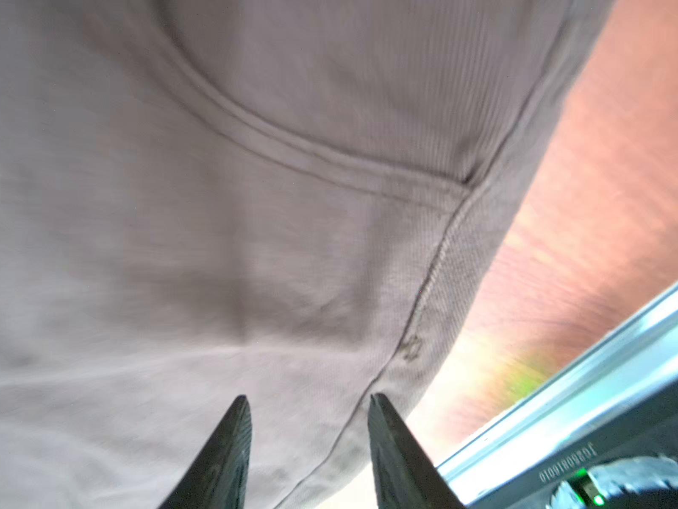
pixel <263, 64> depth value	7.6 cm
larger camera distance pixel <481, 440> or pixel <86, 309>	Pixel <481, 440>
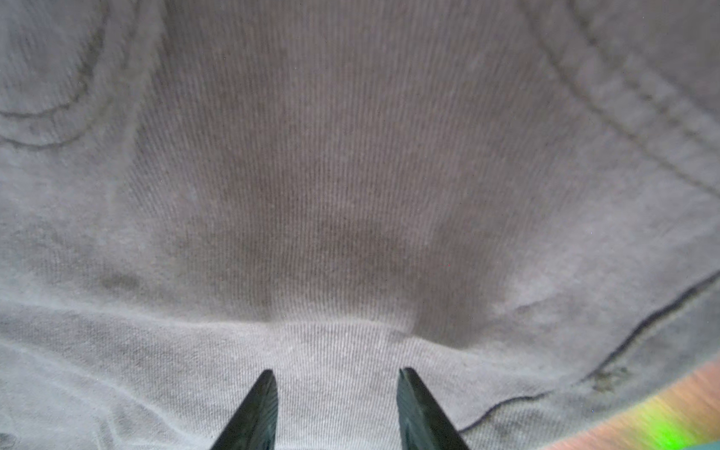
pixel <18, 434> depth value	20.2 cm
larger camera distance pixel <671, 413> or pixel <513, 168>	Pixel <671, 413>
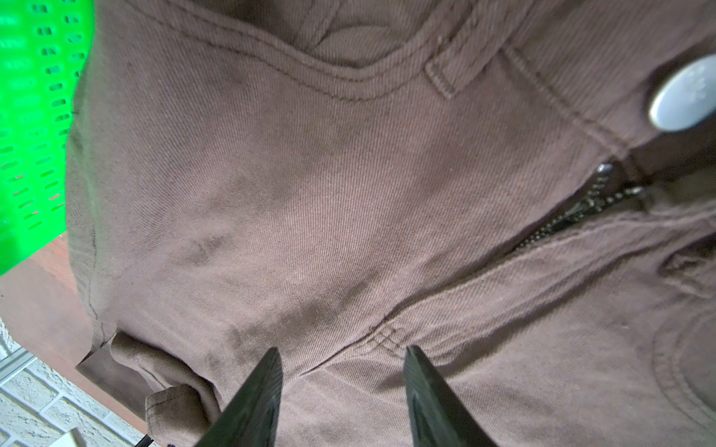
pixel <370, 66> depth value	9.8 cm
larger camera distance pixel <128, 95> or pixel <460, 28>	Pixel <128, 95>
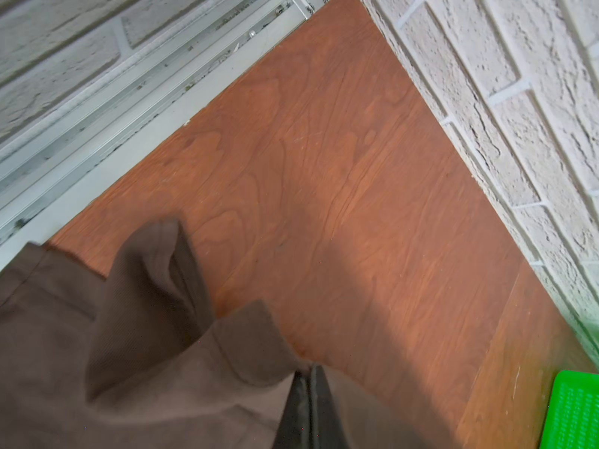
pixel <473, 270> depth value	39.2 cm
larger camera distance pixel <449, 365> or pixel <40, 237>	Pixel <449, 365>
